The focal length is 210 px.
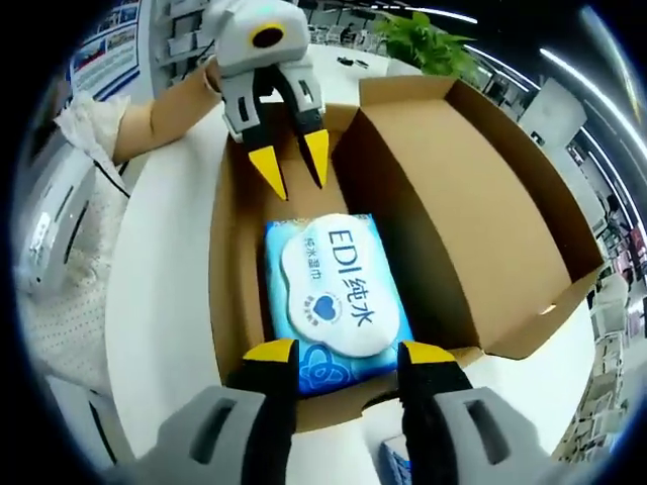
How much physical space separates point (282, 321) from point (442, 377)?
100 mm

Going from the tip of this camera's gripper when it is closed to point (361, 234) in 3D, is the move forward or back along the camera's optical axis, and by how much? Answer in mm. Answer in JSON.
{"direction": "forward", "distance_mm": 41}

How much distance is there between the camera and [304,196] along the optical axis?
248mm

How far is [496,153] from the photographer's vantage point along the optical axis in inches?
6.95

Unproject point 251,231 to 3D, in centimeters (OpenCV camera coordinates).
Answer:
(-9.3, -1.5, 20.6)

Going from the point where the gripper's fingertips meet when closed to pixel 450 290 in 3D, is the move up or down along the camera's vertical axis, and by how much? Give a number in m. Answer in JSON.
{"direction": "up", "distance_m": 0.024}

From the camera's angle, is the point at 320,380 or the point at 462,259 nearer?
the point at 320,380

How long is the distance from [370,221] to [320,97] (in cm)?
12.4

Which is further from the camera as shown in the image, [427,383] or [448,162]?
[448,162]

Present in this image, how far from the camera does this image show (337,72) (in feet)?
1.953

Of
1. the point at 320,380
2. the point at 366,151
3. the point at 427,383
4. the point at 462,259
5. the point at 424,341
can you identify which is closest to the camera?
the point at 427,383

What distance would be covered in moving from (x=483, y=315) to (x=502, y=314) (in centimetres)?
1.9

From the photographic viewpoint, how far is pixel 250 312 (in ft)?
0.544

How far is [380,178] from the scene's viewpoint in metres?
0.209

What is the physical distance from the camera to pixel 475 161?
0.570ft

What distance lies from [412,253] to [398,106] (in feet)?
0.640

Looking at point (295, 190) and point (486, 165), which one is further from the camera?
point (295, 190)

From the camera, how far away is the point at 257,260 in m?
0.193

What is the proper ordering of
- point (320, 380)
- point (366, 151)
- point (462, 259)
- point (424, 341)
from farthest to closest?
1. point (366, 151)
2. point (424, 341)
3. point (462, 259)
4. point (320, 380)

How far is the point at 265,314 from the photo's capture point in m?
0.169

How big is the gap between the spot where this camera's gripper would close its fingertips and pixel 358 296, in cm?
2.5

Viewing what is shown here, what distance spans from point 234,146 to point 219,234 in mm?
103

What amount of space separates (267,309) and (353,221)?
0.106 meters

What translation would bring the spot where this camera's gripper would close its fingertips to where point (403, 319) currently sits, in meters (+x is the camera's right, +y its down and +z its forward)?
(0.034, -0.002, 0.016)

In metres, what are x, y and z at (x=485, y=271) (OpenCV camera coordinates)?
(0.105, 0.018, 0.129)

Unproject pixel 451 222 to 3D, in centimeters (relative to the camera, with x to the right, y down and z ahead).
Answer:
(8.5, -1.8, 14.8)

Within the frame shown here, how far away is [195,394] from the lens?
0.383 ft
